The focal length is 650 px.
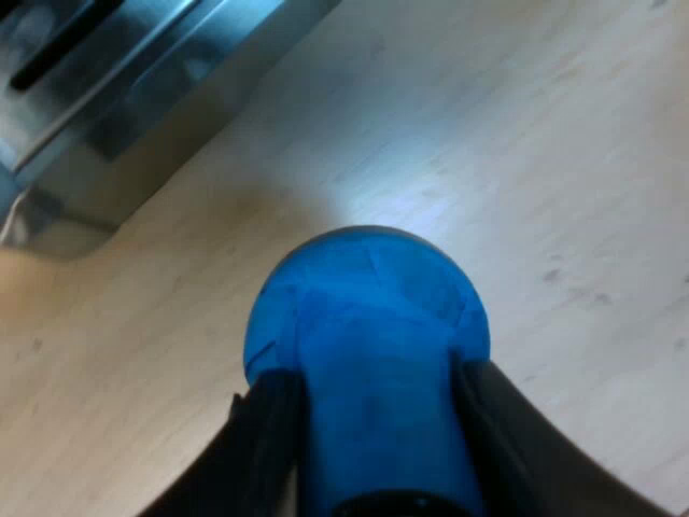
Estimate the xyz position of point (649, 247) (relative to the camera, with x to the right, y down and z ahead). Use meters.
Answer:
(0.116, -0.011, 0.258)

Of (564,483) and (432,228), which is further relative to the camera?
(432,228)

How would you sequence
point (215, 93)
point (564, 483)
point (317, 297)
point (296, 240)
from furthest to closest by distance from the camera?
point (296, 240) → point (215, 93) → point (317, 297) → point (564, 483)

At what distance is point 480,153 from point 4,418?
197 millimetres

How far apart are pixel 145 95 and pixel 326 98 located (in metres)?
0.08

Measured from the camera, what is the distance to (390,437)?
8.8 centimetres

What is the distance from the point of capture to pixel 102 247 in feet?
0.76

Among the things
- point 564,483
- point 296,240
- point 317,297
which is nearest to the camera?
point 564,483

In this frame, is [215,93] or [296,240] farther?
[296,240]

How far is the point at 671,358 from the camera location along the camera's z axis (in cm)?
26.7

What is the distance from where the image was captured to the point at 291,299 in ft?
0.41

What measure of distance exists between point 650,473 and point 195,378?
0.19 m

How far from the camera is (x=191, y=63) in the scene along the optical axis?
17.2 centimetres

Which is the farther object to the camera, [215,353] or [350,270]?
[215,353]

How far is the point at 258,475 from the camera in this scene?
8.2 centimetres

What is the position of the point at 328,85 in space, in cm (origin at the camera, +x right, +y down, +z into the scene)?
(-0.9, -6.7, 23.1)

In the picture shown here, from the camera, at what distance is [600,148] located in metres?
0.25

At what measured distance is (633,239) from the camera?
257 millimetres

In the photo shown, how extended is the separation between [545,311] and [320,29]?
13.5 cm

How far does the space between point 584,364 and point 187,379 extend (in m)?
0.15

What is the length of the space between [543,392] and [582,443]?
0.03 metres

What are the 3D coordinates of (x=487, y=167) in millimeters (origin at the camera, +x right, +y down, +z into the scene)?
(50, -40, 244)

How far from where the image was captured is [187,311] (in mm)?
238
